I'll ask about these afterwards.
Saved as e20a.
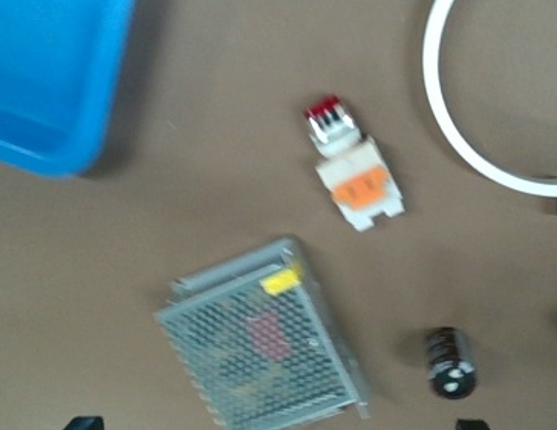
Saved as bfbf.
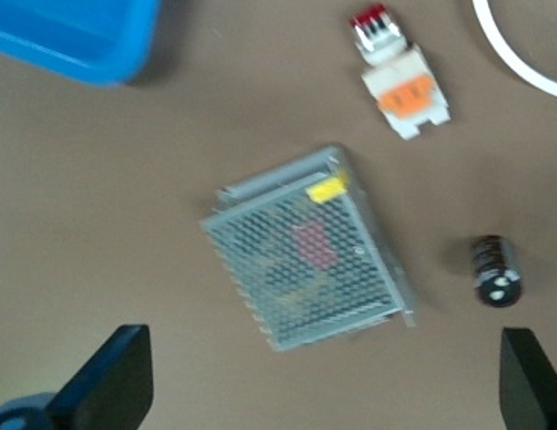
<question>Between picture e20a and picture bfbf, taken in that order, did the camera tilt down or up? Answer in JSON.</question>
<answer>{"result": "down"}</answer>
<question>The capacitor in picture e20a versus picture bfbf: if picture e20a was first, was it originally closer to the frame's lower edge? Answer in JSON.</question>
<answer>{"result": "yes"}</answer>
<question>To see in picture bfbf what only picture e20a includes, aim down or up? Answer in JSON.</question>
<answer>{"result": "up"}</answer>
